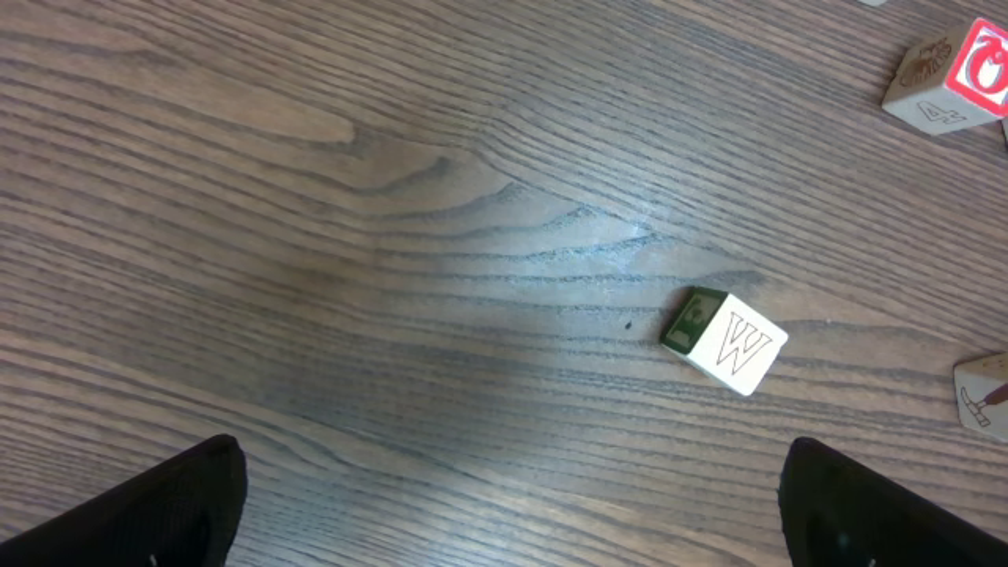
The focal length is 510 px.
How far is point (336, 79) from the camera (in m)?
0.20
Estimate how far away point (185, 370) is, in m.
0.21
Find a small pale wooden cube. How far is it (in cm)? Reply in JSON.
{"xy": [947, 96], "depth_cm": 20.0}
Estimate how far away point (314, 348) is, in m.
0.21
